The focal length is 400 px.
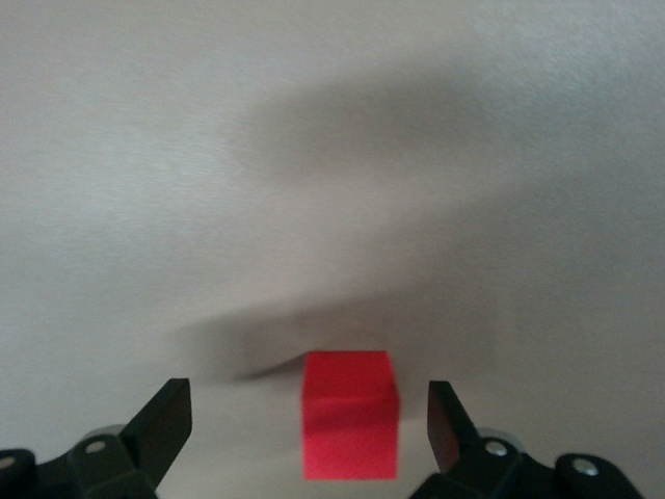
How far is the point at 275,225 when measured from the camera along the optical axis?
0.489ft

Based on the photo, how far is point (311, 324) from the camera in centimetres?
15.8

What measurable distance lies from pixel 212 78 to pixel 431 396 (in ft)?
0.44

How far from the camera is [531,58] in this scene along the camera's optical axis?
5.29 inches

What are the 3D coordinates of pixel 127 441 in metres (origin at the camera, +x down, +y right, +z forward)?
(0.053, -0.059, 0.114)

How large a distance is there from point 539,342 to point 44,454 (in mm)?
213

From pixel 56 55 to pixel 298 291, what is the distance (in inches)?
4.60

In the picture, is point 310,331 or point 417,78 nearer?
point 417,78

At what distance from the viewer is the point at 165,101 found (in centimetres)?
14.0

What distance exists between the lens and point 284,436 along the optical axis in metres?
0.17

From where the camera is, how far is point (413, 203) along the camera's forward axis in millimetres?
147

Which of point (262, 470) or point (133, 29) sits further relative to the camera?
point (262, 470)

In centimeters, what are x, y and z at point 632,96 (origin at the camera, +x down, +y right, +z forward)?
(-5.4, 10.1, 13.6)

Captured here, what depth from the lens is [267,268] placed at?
0.15 metres

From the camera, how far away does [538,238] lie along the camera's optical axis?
0.15 m

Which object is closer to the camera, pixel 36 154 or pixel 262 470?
pixel 36 154

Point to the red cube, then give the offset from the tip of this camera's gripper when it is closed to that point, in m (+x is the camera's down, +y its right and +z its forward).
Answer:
(350,426), offset (-0.002, 0.016, -0.024)

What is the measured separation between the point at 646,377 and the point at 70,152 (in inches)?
9.29
